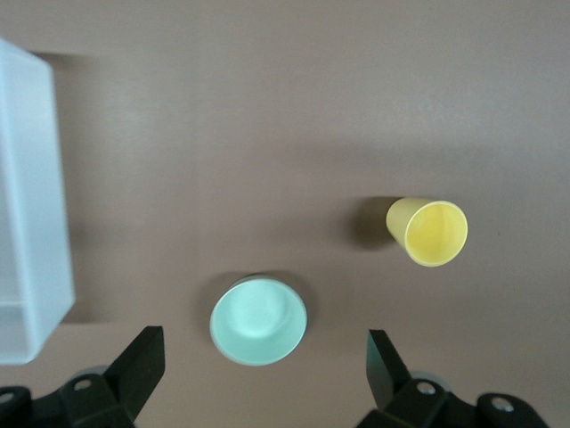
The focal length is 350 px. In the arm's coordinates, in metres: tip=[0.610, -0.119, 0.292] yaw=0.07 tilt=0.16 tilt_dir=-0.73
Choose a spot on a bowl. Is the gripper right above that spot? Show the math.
Bowl: pixel (258, 319)
Going straight down, the gripper lands at: (254, 222)
Offset right in the picture ≈ -0.001 m
Offset up in the picture ≈ -0.138 m
Picture right, in the arm's axes = (cos(yaw), sin(yaw)) = (cos(0.07), sin(0.07)) = (0.998, 0.070)
Picture up, in the arm's axes = (-sin(yaw), cos(yaw)) = (-0.070, 0.998)
Move = offset right × picture right + offset up × picture up = -0.001 × (0.998, 0.070) + (-0.138) × (-0.070, 0.998) = (0.009, -0.138) m
Goal = tip + move = (0.610, -0.119) + (0.009, -0.138) = (0.619, -0.257) m
Distance to move = √(0.009² + (-0.138)²) = 0.138 m
Lined up (within 0.02 m)? 0.138 ≥ 0.02, so no
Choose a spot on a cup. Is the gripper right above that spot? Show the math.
Cup: pixel (427, 231)
Going straight down, the gripper lands at: (254, 222)
Offset right in the picture ≈ 0.219 m
Offset up in the picture ≈ -0.016 m
Picture right, in the arm's axes = (cos(yaw), sin(yaw)) = (cos(0.07), sin(0.07)) = (0.998, 0.070)
Picture up, in the arm's axes = (-sin(yaw), cos(yaw)) = (-0.070, 0.998)
Move = offset right × picture right + offset up × picture up = 0.219 × (0.998, 0.070) + (-0.016) × (-0.070, 0.998) = (0.220, -0.001) m
Goal = tip + move = (0.610, -0.119) + (0.220, -0.001) = (0.830, -0.120) m
Distance to move = √(0.220² + (-0.001)²) = 0.220 m
Lined up (within 0.02 m)? 0.220 ≥ 0.02, so no
